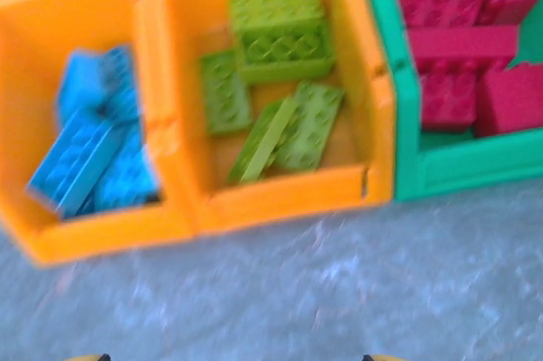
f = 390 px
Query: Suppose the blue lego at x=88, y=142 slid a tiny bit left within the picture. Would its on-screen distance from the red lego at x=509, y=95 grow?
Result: yes
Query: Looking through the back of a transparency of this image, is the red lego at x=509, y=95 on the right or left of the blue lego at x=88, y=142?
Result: left
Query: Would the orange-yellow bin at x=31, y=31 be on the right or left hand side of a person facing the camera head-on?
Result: right
